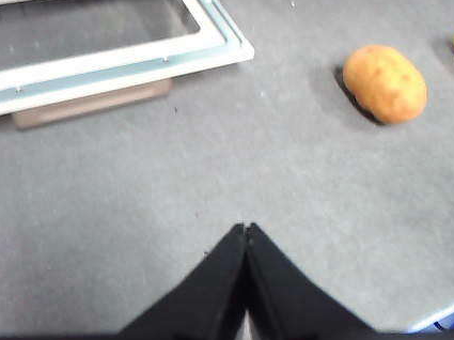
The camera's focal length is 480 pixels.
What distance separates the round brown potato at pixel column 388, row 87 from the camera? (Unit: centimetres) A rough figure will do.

46 cm

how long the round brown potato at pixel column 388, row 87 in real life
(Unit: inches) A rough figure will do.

3 in

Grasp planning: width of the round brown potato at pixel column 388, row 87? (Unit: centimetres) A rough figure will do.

6 cm

